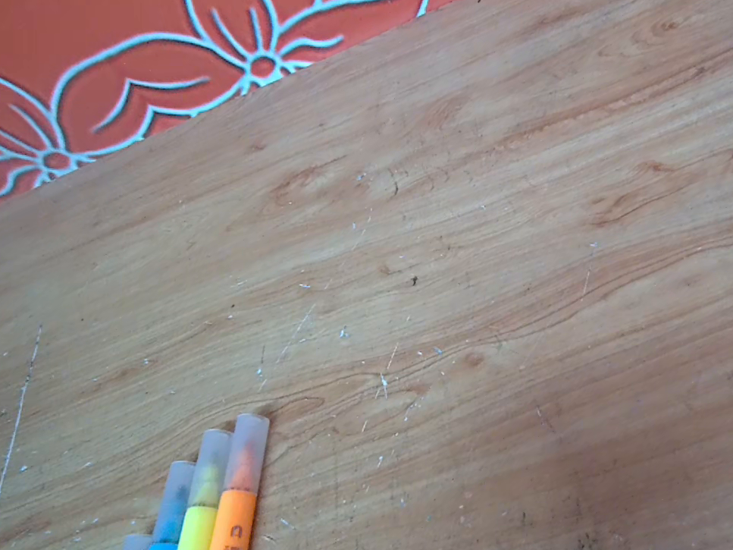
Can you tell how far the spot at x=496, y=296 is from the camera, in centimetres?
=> ~25.4 centimetres
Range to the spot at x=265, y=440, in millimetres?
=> ~265 millimetres
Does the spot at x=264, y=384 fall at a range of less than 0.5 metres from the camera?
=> yep
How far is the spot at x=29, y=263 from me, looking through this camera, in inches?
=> ~19.4 inches
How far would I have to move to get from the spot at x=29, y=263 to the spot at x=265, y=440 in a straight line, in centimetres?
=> ~32.7 centimetres
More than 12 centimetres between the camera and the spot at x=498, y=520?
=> yep
